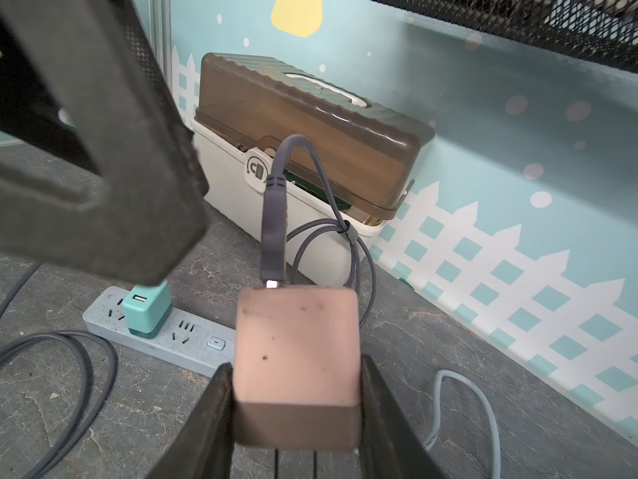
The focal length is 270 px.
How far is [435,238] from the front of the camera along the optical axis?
18.88 inches

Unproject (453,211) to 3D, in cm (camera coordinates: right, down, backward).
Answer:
(20.9, -4.2, -45.0)

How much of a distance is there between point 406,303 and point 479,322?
0.144 m

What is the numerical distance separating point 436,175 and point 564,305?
245mm

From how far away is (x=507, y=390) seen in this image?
0.401 m

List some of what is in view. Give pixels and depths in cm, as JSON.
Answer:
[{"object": "grey plug", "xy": [273, 232], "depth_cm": 9.7}, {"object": "teal charger", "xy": [145, 309], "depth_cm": 22.9}, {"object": "pink charger cube", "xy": [297, 365], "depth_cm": 8.4}, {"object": "brown lid", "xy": [305, 125], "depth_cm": 30.9}]

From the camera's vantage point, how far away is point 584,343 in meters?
0.433

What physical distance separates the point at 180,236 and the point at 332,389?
65 mm

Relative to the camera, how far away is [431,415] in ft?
1.098

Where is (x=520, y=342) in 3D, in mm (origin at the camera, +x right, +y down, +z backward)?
(321, 154, -476)

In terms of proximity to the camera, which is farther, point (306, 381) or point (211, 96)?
point (211, 96)

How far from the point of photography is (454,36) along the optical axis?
1.208ft

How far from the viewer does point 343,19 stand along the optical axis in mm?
421

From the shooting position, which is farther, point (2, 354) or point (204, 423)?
point (2, 354)

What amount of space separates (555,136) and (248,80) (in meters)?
0.386

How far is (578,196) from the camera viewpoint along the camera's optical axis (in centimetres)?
37.3

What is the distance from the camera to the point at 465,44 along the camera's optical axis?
366 millimetres

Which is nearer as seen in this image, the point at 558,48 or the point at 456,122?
the point at 558,48
